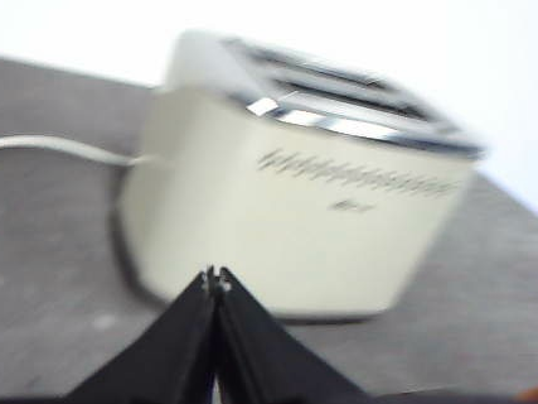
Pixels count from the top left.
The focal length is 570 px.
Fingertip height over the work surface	20 centimetres
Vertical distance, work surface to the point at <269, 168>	14 centimetres
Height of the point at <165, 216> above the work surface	7 centimetres
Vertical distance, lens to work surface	28 centimetres
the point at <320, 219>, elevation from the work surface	11 centimetres
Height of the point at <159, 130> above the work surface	11 centimetres
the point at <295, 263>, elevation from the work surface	7 centimetres
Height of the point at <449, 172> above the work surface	16 centimetres
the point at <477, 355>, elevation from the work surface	0 centimetres
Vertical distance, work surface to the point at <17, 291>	0 centimetres
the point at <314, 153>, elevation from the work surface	16 centimetres
